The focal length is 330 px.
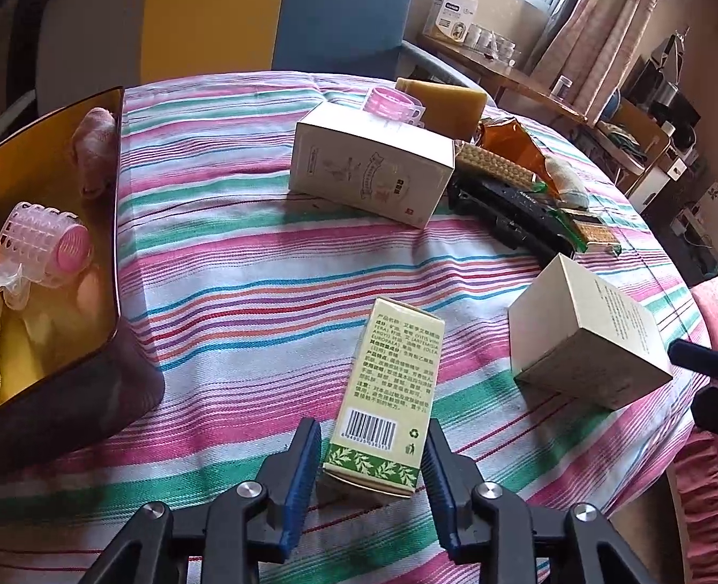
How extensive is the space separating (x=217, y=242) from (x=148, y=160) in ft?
0.410

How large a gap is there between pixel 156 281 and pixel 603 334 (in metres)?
0.214

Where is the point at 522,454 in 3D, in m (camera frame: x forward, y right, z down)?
(0.128, 0.078, 0.074)

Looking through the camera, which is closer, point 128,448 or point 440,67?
point 128,448

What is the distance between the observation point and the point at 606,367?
0.127 meters

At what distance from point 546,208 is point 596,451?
0.229 meters

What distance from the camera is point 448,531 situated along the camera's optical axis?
2.43 inches

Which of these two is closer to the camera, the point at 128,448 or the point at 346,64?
the point at 128,448

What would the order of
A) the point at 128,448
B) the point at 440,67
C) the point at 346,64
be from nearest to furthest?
the point at 128,448
the point at 440,67
the point at 346,64

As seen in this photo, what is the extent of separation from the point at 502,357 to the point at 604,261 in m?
0.222

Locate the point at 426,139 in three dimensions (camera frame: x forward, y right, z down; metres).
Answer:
(0.194, 0.042, -0.099)

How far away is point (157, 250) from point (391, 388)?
0.145 meters

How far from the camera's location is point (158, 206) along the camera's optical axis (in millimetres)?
177

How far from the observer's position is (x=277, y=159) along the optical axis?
9.17 inches

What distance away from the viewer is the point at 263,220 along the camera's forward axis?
187 mm

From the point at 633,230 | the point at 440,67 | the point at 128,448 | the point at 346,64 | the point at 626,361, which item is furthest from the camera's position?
the point at 346,64

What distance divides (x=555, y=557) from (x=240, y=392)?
0.123 m

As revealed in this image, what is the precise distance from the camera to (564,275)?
13.5 centimetres

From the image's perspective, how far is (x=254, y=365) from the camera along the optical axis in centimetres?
13.0

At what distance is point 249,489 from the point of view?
7.0 centimetres

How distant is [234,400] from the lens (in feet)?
0.390

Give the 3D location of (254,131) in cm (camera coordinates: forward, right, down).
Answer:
(25.8, -9.1, -14.5)

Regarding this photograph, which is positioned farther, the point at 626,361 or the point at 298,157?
the point at 298,157
